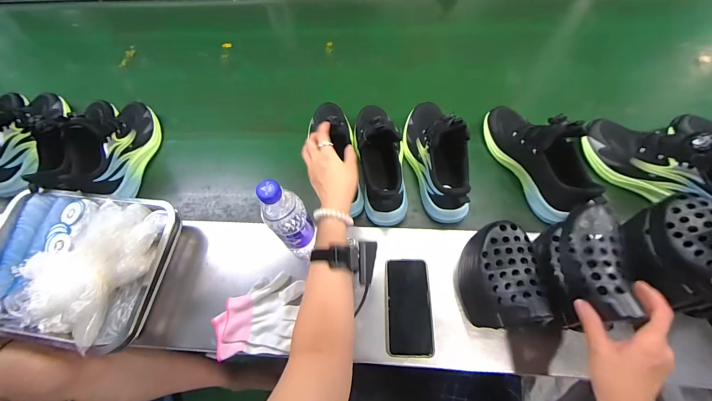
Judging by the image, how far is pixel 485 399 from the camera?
562 millimetres

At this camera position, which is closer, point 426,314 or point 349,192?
point 349,192

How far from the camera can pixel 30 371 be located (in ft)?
1.719

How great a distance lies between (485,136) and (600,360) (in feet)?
1.546

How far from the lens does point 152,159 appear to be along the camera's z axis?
2.344 feet

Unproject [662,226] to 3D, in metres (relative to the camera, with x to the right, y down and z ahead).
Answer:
(0.395, 0.033, 0.396)

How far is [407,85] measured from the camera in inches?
33.09

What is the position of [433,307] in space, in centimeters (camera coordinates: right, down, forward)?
(13.0, 18.1, 51.8)

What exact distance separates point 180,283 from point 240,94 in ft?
1.650

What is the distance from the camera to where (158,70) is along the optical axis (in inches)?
33.08

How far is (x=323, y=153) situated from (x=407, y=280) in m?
0.261

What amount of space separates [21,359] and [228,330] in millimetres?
359

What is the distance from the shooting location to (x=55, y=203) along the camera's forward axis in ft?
1.927

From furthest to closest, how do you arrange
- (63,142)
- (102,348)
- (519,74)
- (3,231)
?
1. (519,74)
2. (63,142)
3. (3,231)
4. (102,348)

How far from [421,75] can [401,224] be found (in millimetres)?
469

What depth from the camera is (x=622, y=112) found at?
745 millimetres

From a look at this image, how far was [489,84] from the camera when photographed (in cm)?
82.4

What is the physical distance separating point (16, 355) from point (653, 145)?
1187 millimetres

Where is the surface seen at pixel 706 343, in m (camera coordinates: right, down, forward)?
(0.552, 0.226, 0.484)

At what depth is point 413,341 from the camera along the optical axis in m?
0.500

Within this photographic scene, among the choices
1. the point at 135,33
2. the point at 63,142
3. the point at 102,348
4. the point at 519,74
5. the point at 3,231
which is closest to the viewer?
the point at 102,348

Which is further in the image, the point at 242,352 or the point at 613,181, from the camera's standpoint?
the point at 613,181
